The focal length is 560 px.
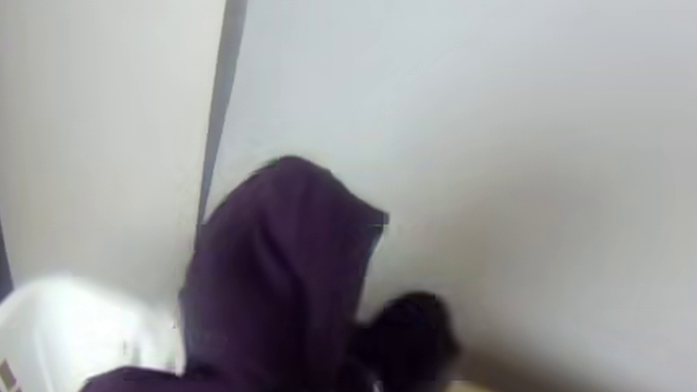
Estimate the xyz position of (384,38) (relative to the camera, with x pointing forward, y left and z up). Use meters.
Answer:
(0.645, -0.044, 0.186)

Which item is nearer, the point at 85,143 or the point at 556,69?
the point at 556,69

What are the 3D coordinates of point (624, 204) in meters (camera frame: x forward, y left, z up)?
(0.608, -0.328, -0.002)

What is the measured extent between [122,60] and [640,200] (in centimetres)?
75.5

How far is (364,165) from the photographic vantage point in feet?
2.39

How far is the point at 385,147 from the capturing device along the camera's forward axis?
70.4 cm

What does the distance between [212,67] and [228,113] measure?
2.73 inches

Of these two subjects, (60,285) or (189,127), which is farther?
(189,127)

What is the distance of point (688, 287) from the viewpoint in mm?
608

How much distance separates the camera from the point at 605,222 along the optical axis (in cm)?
62.6

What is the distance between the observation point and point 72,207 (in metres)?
1.01

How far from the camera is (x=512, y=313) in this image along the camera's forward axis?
731mm

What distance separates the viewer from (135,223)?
3.134ft

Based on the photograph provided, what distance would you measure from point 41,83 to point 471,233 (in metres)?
0.79

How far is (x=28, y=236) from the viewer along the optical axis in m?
1.14

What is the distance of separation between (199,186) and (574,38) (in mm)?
584

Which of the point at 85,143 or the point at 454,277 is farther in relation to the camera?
the point at 85,143
